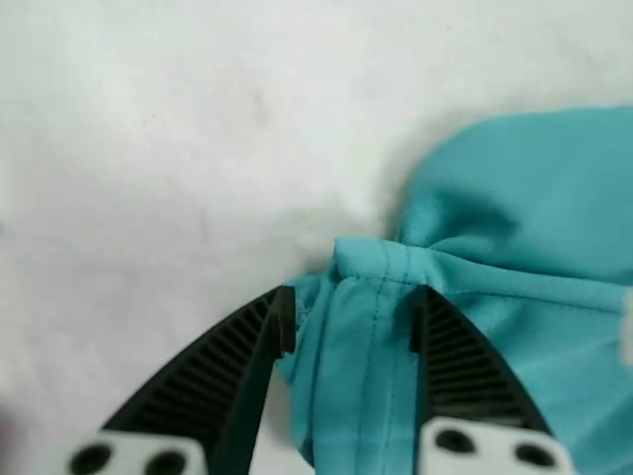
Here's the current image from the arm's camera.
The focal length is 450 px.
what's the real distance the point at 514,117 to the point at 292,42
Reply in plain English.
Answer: approx 6.9 centimeters
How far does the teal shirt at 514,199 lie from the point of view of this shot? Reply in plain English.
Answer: I'd estimate 12.9 centimeters.
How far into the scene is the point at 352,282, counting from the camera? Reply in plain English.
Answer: Its depth is about 13.6 centimeters.
